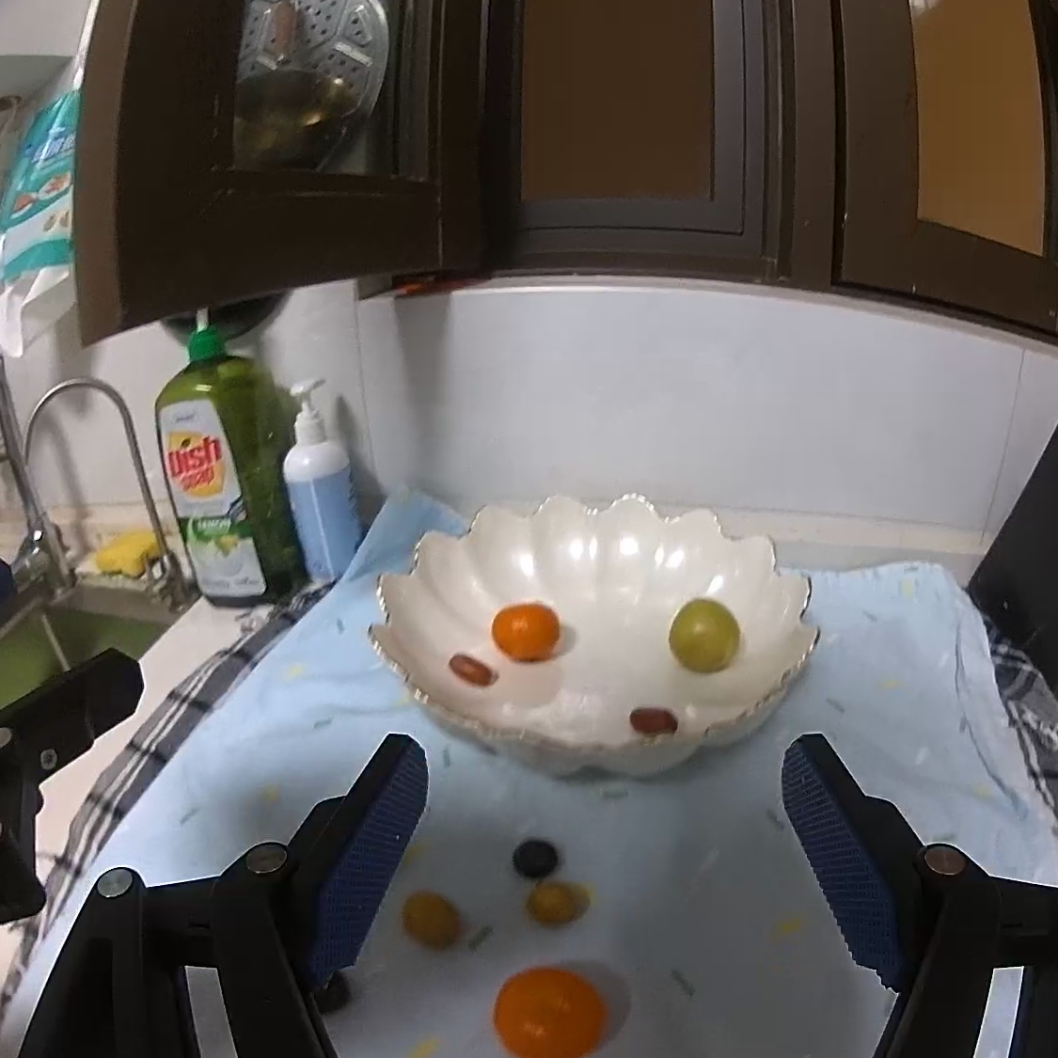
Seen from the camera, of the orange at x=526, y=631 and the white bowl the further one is the white bowl.
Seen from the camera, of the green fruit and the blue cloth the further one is the green fruit.
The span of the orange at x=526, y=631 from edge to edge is 0.046 meters.
